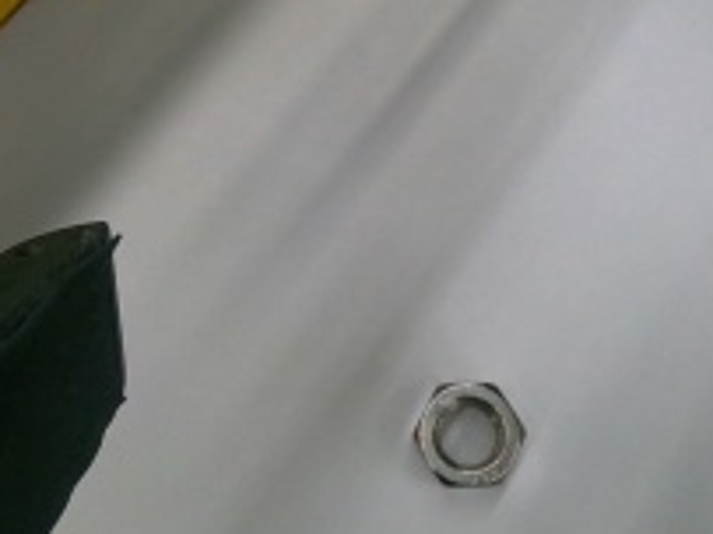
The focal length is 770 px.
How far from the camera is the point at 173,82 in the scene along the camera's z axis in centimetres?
19.7

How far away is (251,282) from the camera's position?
18.2cm

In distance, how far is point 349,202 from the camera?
0.19m

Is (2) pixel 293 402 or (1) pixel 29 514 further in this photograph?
(2) pixel 293 402

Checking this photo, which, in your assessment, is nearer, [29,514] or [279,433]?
[29,514]

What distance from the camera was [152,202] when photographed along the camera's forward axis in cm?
18.9

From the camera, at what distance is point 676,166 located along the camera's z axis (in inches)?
7.18

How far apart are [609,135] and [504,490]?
0.09 m

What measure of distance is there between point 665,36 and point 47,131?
16.1cm

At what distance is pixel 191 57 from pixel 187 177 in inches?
1.34

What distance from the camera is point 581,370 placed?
0.565ft

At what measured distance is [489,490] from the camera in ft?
0.55

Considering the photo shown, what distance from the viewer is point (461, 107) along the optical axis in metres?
0.19

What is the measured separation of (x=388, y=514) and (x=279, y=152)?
89 mm

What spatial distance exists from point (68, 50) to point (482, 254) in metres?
0.12

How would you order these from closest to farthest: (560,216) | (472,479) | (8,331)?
1. (8,331)
2. (472,479)
3. (560,216)

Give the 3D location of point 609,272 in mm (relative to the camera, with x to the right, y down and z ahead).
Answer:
(59, 1, 177)

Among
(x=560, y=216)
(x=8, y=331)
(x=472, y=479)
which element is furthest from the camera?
(x=560, y=216)

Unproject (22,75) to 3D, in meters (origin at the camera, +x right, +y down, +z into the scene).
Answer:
(-0.089, -0.051, 0.200)

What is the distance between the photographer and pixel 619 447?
0.17 metres

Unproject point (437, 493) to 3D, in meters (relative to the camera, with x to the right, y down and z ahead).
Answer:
(0.017, 0.048, 0.168)

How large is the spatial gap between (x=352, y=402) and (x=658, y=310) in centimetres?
7.3
